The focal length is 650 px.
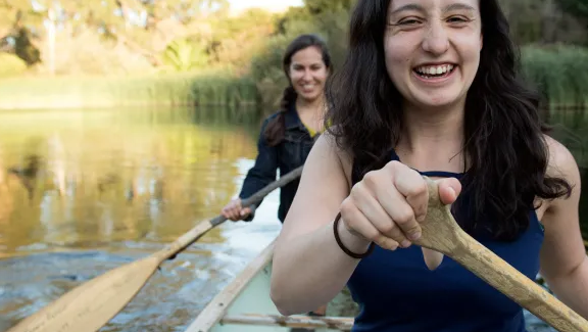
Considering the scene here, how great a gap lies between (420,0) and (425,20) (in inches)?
1.4

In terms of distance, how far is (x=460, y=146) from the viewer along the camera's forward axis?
1.22 m

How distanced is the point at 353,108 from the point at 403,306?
363mm

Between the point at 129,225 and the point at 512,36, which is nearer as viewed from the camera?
the point at 512,36

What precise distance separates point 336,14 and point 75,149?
12.4m

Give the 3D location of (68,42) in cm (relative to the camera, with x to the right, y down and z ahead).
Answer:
(-1096, -607, 3336)

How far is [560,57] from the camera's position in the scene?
49.2ft

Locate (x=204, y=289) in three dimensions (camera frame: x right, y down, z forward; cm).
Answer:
(-54, 75, 406)

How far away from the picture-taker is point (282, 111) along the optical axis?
335 cm

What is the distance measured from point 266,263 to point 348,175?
188cm

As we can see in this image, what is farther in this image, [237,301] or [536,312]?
[237,301]

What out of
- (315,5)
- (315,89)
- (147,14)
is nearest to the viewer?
(315,89)

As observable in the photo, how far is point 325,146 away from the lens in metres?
1.20

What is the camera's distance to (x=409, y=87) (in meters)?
1.12

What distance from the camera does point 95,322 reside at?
2.78 m

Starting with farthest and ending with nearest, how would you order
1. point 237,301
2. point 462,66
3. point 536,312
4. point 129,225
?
point 129,225, point 237,301, point 462,66, point 536,312

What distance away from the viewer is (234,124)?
54.1ft

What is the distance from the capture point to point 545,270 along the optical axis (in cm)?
134

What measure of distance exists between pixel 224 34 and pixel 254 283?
3284 centimetres

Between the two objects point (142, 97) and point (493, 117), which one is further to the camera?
point (142, 97)

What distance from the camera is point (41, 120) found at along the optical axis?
19956 millimetres

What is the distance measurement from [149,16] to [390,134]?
38.1 metres

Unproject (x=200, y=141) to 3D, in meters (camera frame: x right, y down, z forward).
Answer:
(-1.72, -0.46, 12.44)
